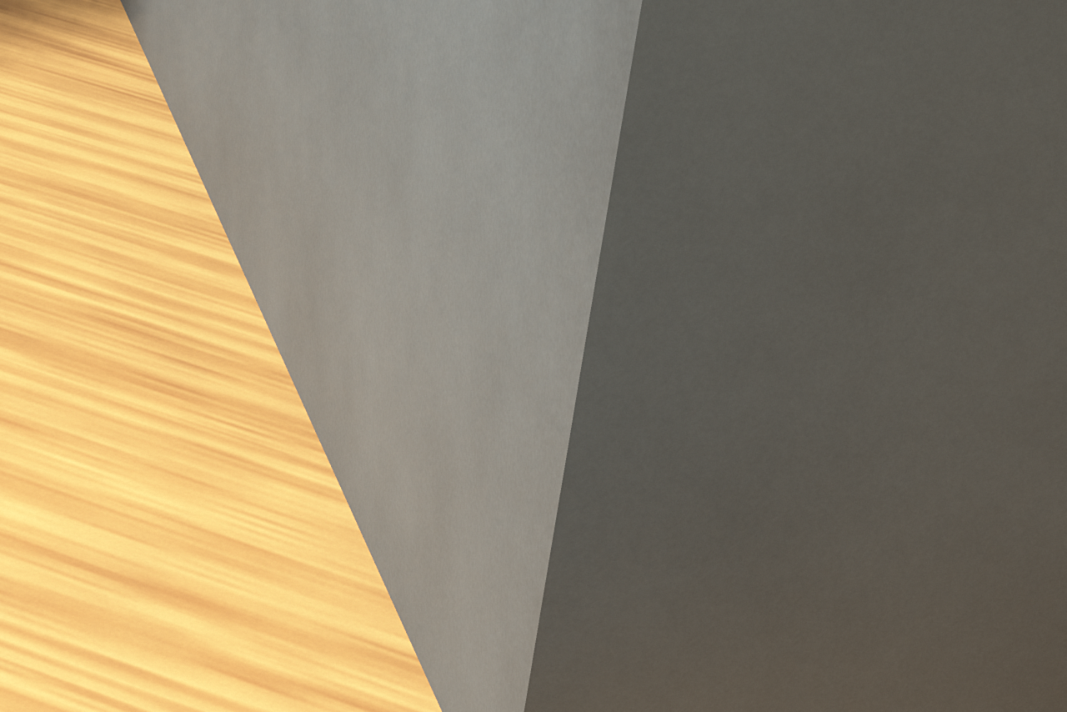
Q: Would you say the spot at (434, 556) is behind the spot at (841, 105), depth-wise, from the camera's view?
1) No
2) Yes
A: 2
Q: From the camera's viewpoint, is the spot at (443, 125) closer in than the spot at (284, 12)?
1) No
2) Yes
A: 2
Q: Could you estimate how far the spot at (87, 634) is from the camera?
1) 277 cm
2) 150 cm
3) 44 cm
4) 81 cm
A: 3
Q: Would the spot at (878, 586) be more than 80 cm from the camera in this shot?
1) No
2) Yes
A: 1
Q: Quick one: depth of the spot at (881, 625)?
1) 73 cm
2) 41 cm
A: 2
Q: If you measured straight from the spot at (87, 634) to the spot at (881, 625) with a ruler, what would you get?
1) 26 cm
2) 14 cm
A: 2
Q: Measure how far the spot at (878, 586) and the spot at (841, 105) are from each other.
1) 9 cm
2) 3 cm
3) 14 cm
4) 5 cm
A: 1
